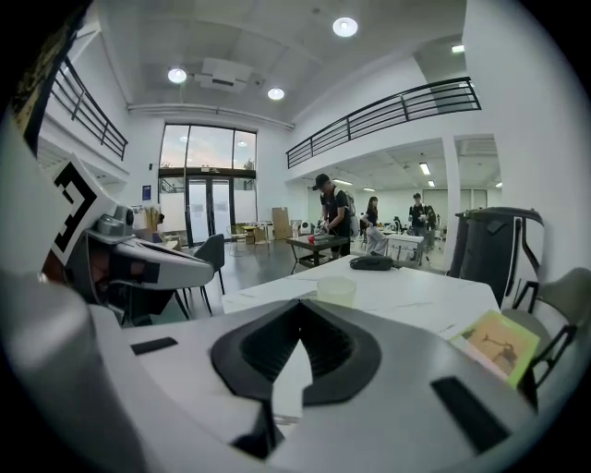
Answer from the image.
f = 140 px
The spot at 228,175 sits 477cm from the camera.
The spot at 278,272 has a depth from the camera of 268cm.
From the lens, the spot at 330,243 is about 158cm away.
From the viewpoint of this photo, the spot at 178,229 is 403cm away.
Checking the spot at 396,312 against the spot at 211,146, the farther from the camera turns out to be the spot at 211,146.
In camera coordinates, the spot at 239,117 has a depth of 432cm.
A string stretched from the spot at 178,229 to the spot at 278,272 would measure 415cm.
